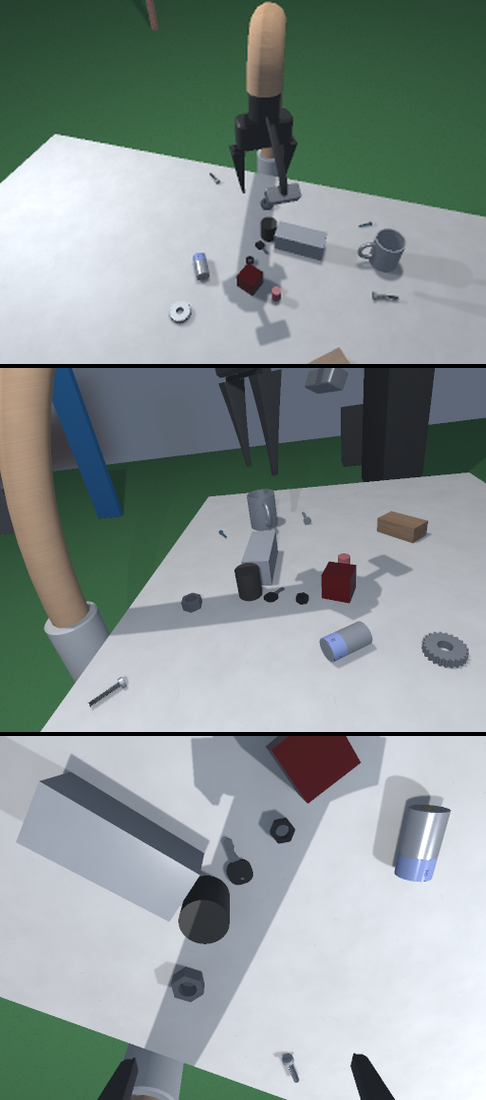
more distant: the battery located at (421, 842) or the spot at pixel (270, 902): The spot at pixel (270, 902)
the nut located at (285, 837) observed depth: 30.9 centimetres
range delta the bolt located at (288, 1060) minus the block located at (109, 845): 18.6 centimetres
